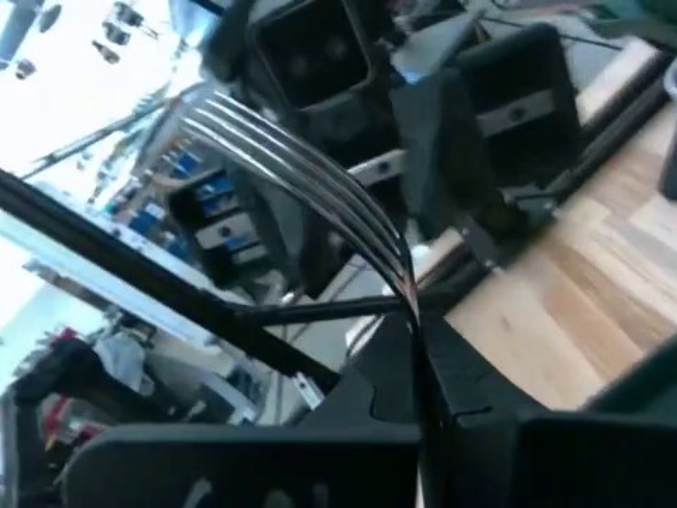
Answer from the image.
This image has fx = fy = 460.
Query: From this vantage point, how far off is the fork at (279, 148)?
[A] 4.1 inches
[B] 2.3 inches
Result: A
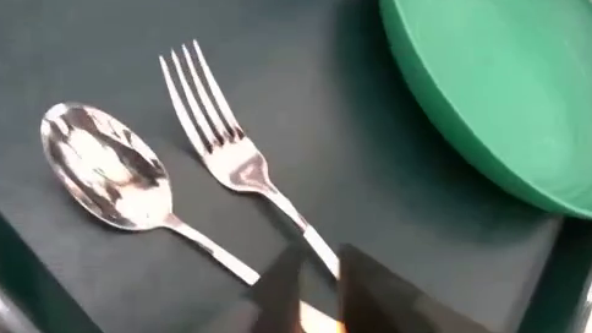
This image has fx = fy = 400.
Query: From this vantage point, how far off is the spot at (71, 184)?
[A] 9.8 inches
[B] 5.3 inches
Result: B
